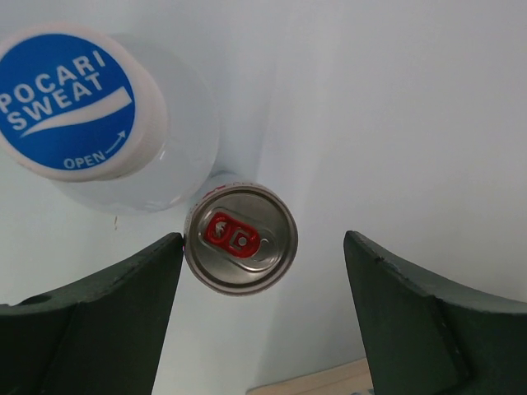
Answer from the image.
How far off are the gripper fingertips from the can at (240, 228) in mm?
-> 12 mm
